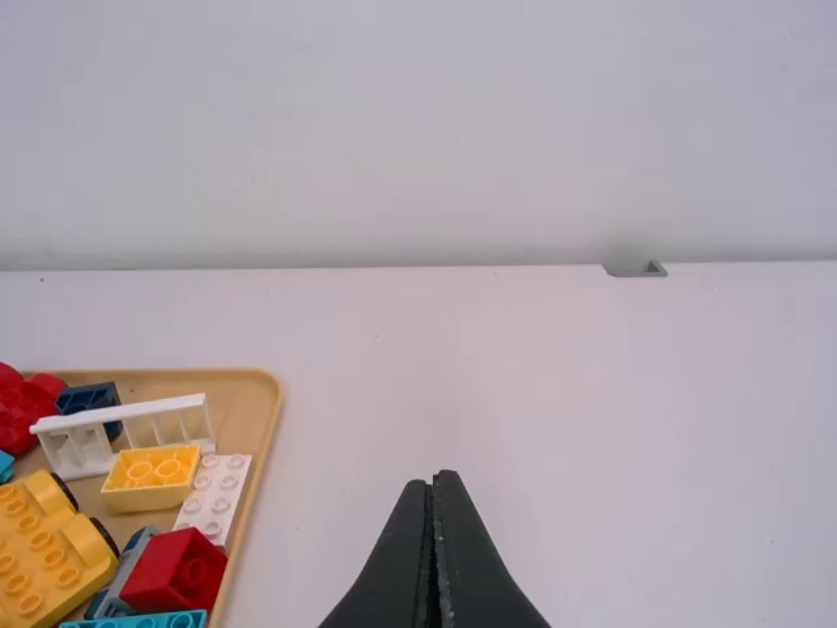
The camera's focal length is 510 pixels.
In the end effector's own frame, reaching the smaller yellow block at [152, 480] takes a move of 16 centimetres to the left, 14 centimetres down and 15 centimetres forward.
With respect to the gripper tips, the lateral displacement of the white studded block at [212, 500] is 13 centimetres to the left.
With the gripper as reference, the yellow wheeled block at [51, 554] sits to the left.
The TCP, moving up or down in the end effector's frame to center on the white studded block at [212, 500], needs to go 15 centimetres down.
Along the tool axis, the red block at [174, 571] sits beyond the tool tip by 9 centimetres.
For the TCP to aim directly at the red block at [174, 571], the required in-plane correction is 12 centimetres to the left and 14 centimetres down.
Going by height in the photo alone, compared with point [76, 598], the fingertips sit higher.
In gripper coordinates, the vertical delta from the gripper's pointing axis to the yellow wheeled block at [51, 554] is 15 centimetres down.
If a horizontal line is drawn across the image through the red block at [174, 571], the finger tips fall above it.
